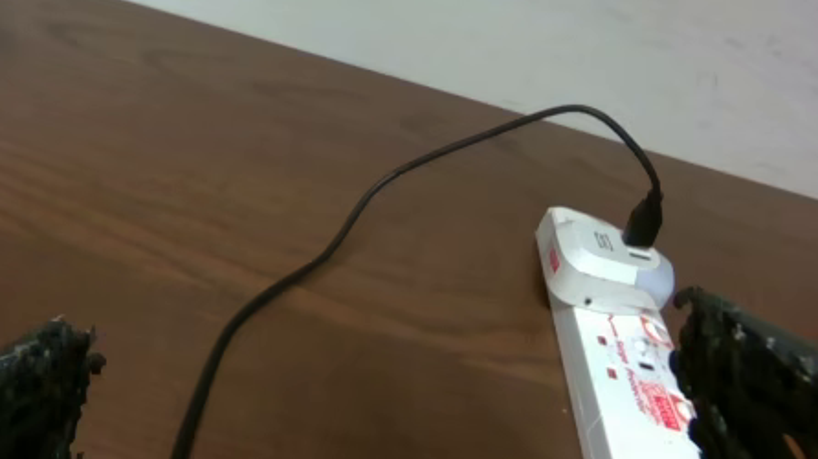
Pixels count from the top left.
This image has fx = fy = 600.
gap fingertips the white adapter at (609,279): 271 mm
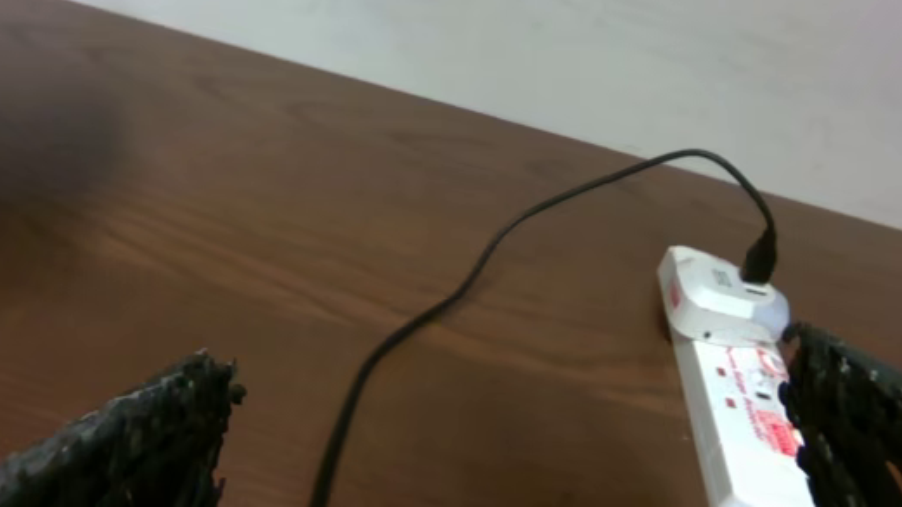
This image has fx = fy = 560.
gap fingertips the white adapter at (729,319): 272 mm
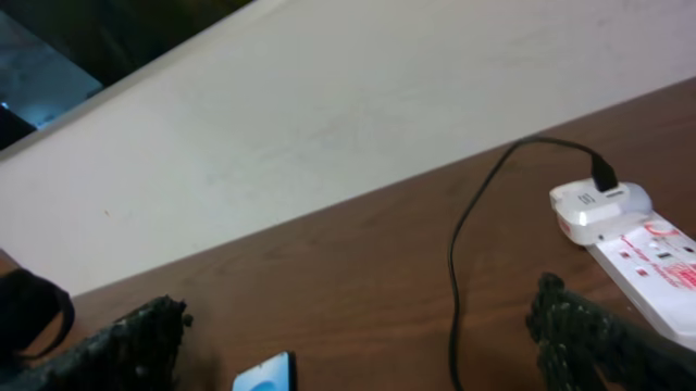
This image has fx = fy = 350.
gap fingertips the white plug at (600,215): 300 mm
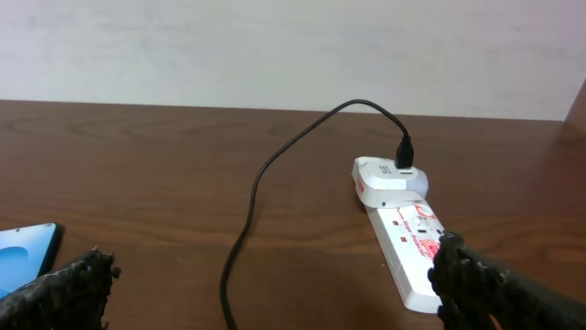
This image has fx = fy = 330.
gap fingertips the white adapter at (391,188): 261 mm
